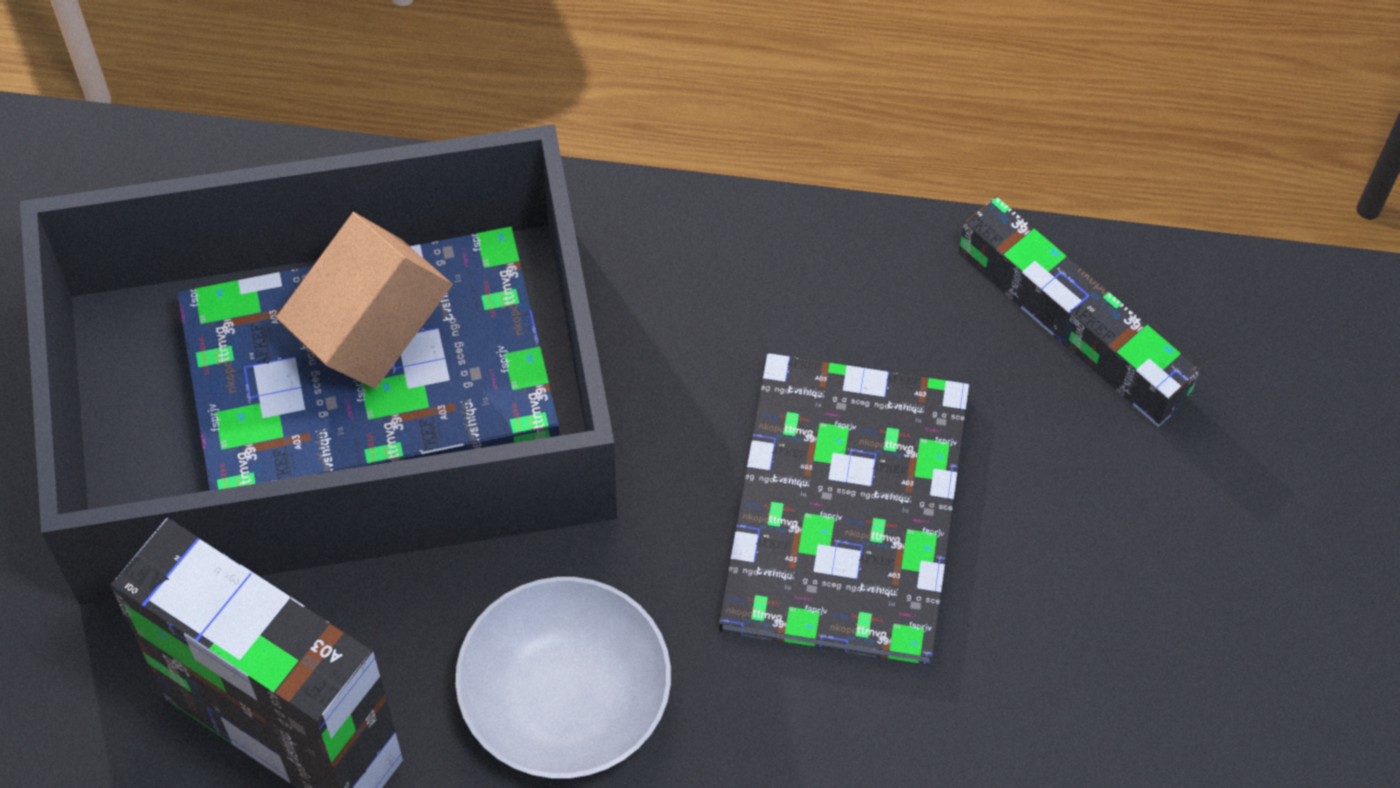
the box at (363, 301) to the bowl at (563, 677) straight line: 0.29 m
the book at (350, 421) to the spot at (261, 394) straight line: 0.07 m
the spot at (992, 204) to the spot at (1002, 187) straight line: 1.05 m
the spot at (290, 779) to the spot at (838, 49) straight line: 1.53 m
